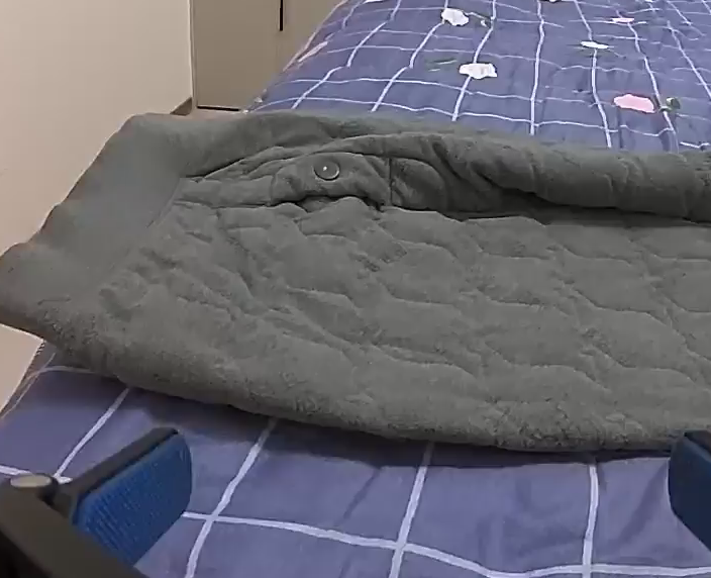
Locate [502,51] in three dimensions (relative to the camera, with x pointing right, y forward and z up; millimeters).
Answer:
(165, 812, 271)

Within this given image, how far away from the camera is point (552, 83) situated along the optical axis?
725 mm

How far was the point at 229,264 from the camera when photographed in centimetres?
38.0

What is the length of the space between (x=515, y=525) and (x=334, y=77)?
0.550 m

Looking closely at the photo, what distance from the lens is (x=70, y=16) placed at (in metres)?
1.419

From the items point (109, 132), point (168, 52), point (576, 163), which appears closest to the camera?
point (576, 163)

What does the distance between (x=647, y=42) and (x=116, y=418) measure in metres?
0.882

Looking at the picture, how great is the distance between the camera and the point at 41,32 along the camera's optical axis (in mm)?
1334

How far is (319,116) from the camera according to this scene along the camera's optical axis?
0.515 meters

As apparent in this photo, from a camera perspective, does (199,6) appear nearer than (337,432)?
No

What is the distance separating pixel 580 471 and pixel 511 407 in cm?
3.9

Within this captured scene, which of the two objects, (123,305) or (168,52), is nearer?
(123,305)

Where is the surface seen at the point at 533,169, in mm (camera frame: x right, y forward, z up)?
(106, 434, 71)

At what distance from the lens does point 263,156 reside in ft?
1.586

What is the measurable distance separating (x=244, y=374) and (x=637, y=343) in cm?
18.6

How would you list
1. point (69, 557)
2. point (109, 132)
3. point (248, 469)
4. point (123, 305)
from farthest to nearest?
point (109, 132)
point (123, 305)
point (248, 469)
point (69, 557)

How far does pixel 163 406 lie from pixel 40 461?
0.193 feet

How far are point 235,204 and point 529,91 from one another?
374 mm

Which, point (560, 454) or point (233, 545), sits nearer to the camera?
point (233, 545)

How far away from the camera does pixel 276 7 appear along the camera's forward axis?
1.925 meters

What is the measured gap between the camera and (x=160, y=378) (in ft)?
0.984

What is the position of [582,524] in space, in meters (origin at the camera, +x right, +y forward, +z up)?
(0.083, 0.261, -0.089)

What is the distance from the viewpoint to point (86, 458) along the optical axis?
286mm
